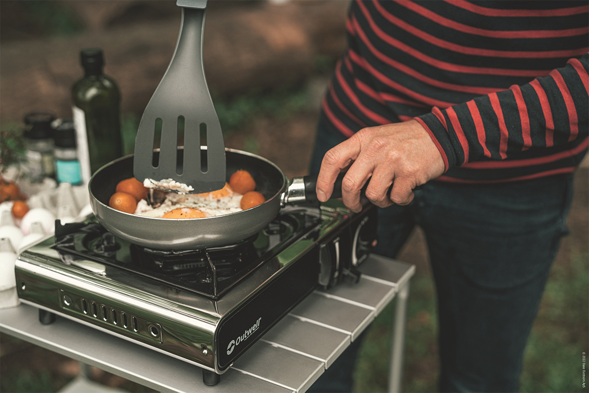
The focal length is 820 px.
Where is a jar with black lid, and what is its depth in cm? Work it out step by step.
Position in the image: (39, 145)
Opposite edges: (37, 112), (41, 181)
Span in the image = sqrt((41 - 37)^2 + (181 - 112)^2) = 69 px
Actual span ≈ 10.6 cm
Distance = focal length * actual span / span in the image = 820 * 10.6 / 69 = 126.0 cm
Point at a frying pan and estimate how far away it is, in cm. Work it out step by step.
Position in the image: (198, 226)
Opposite edges: (96, 217), (339, 187)
Span in the image = sqrt((339 - 96)^2 + (217 - 187)^2) = 245 px
Actual span ≈ 28.1 cm
Distance = focal length * actual span / span in the image = 820 * 28.1 / 245 = 94.0 cm
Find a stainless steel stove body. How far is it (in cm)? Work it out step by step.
Position in the image: (192, 296)
Opposite edges: (24, 301), (369, 251)
Span in the image = sqrt((369 - 24)^2 + (301 - 251)^2) = 349 px
Actual span ≈ 40.2 cm
Distance = focal length * actual span / span in the image = 820 * 40.2 / 349 = 94.5 cm
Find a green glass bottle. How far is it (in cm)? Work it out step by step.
Position in the image: (96, 115)
Opposite edges: (87, 183), (94, 48)
Span in the image = sqrt((94 - 87)^2 + (183 - 48)^2) = 135 px
Actual span ≈ 19.9 cm
Distance = focal length * actual span / span in the image = 820 * 19.9 / 135 = 120.9 cm
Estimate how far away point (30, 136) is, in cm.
124.7
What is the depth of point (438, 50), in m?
1.137
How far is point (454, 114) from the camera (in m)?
0.987
